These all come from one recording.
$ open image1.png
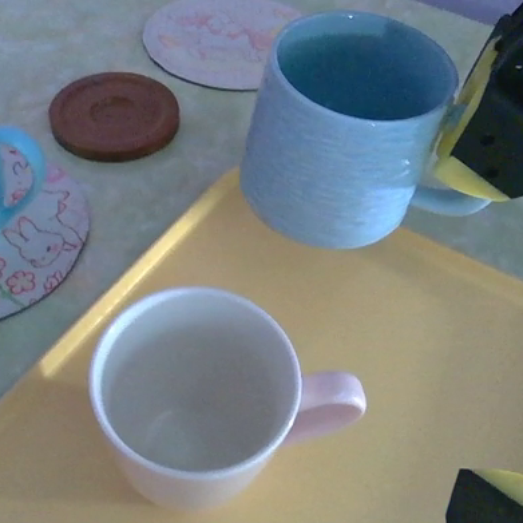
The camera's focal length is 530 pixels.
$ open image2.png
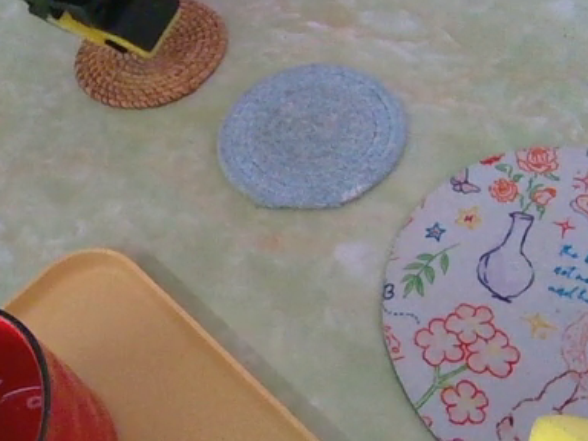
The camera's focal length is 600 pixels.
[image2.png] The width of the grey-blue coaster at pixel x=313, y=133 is 0.107 m.
